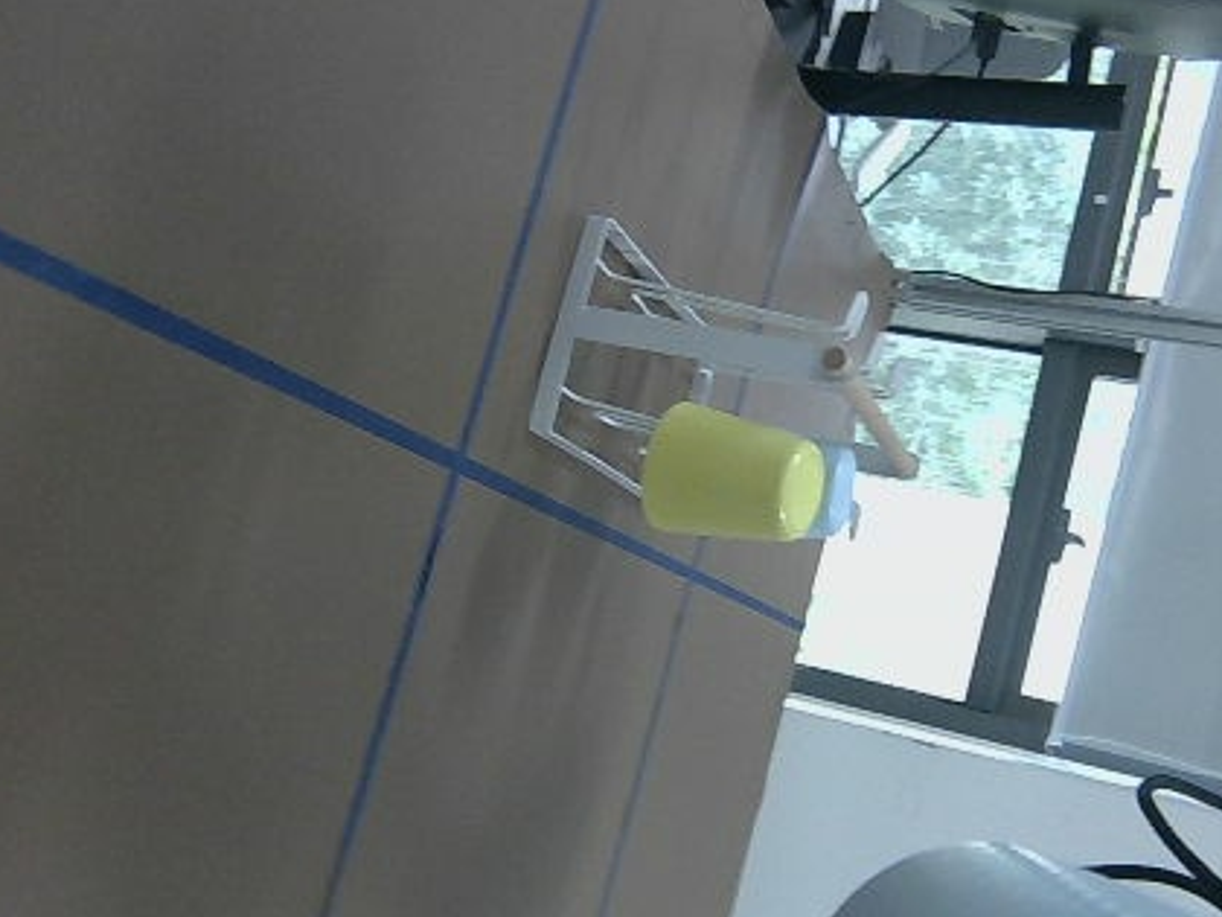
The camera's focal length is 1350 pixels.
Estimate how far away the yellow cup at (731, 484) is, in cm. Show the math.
Physical size ≈ 7.5 cm
Edge pixels: (716, 537), (750, 419)
Apparent size = √((750 − 716)² + (537 − 419)²) = 123 px
Distance from the camera = focal length × physical size / apparent size = 1350 × 7.5 / 123 = 82.3 cm
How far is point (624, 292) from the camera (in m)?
0.98
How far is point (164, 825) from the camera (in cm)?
59.9
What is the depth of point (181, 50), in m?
0.50
